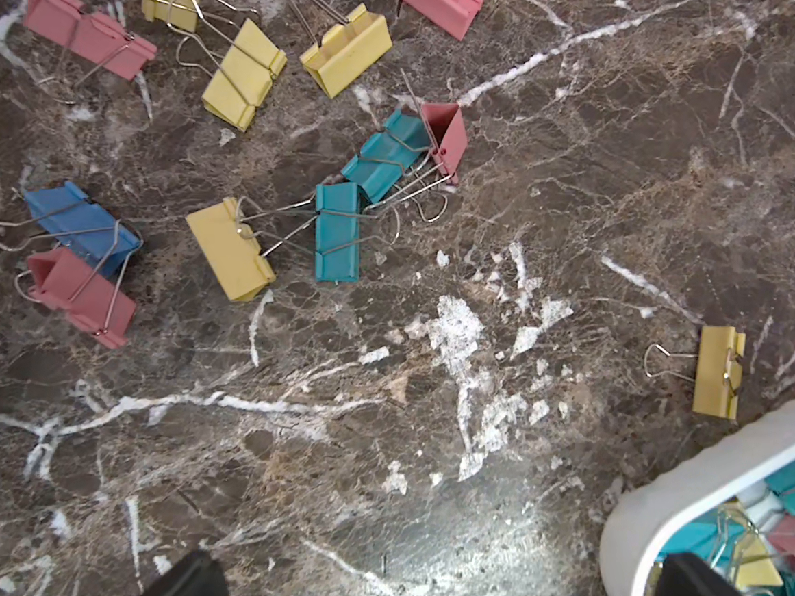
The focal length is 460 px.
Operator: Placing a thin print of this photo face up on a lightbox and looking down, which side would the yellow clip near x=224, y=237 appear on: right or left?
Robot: left
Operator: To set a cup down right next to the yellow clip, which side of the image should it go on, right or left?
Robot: left
